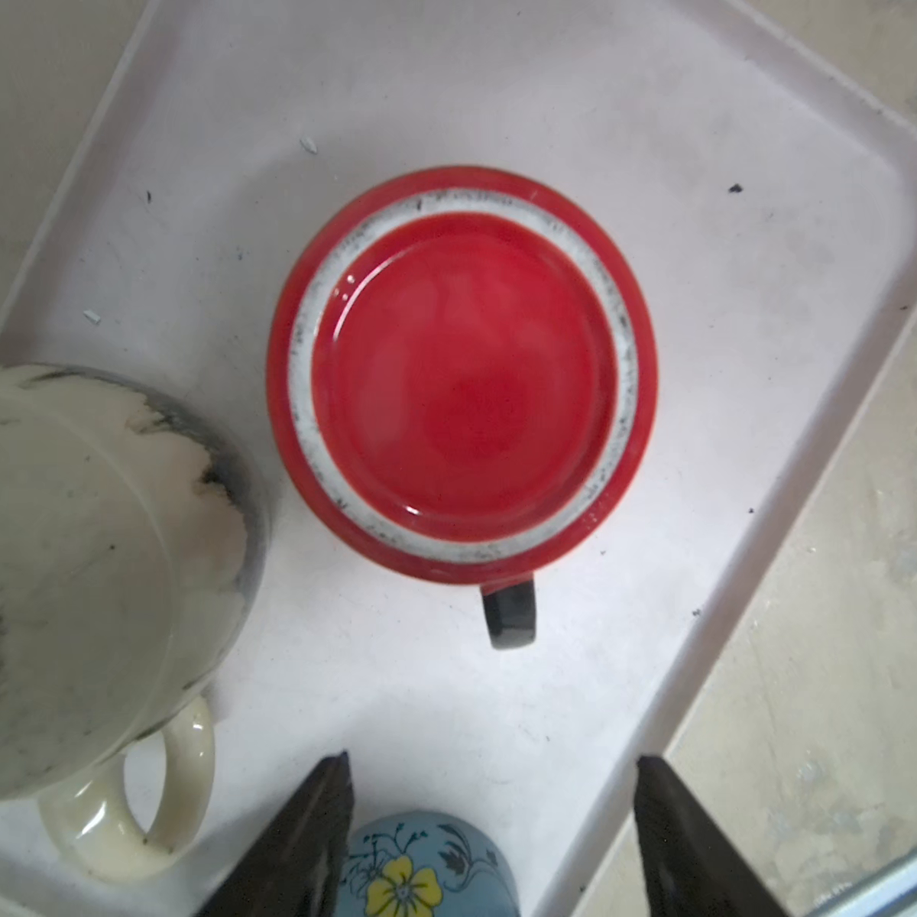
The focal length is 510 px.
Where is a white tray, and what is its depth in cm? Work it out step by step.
Pixel: (647, 103)
Edge pixels: (17, 282), (732, 627)
Size in pixels = √((732 - 17)² + (627 - 282)²) = 794 px
True size ≈ 27.3 cm
Distance from the camera = focal length · true size / size in pixels = 510 · 27.3 / 794 = 17.5 cm
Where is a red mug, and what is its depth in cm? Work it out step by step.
Pixel: (464, 341)
Edge pixels: (353, 548), (568, 201)
Size in pixels = √((568 - 353)² + (548 - 201)²) = 408 px
True size ≈ 7.8 cm
Distance from the camera = focal length · true size / size in pixels = 510 · 7.8 / 408 = 9.8 cm
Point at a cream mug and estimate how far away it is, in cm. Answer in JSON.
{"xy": [30, 523], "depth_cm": 10.2}
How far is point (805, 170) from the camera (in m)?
0.187
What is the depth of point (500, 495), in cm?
10.7
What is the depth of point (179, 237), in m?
0.179
